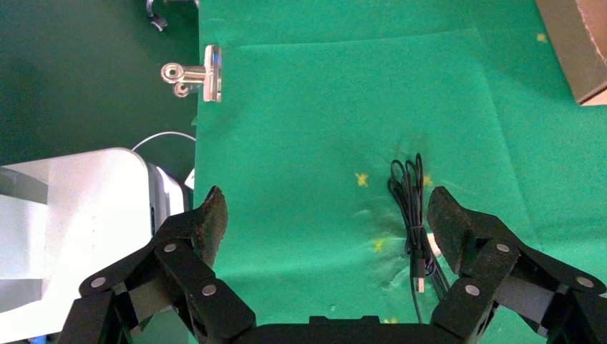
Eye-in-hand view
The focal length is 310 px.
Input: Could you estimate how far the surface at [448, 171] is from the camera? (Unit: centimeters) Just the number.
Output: 32.7
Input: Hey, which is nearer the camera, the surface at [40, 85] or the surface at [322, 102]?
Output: surface at [322, 102]
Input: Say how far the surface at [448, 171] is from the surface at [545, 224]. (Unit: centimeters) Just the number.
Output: 10.7
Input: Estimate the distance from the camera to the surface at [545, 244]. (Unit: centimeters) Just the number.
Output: 30.6
